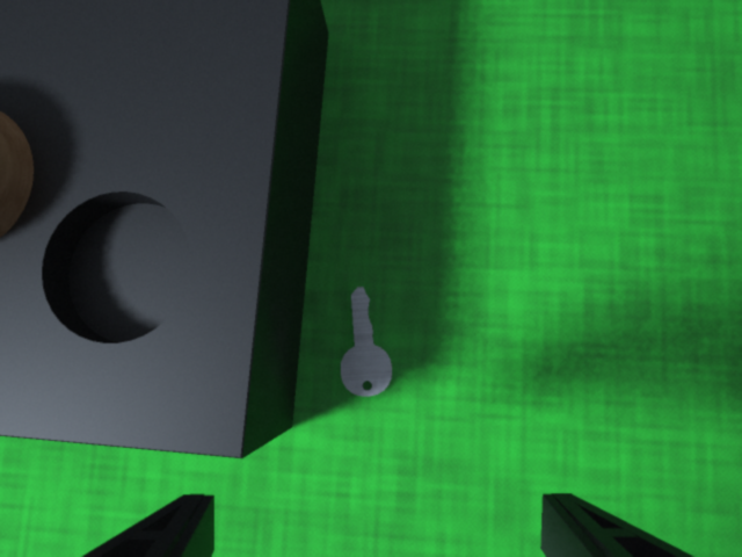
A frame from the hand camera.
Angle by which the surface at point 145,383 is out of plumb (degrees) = 90 deg
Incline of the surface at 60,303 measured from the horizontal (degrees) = 90 deg
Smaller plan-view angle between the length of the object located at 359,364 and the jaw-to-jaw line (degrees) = 76 deg
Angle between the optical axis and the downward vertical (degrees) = 9 deg
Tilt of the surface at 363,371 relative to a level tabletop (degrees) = 0 deg
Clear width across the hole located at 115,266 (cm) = 4.7 cm
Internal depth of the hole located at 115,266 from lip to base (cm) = 1.4 cm
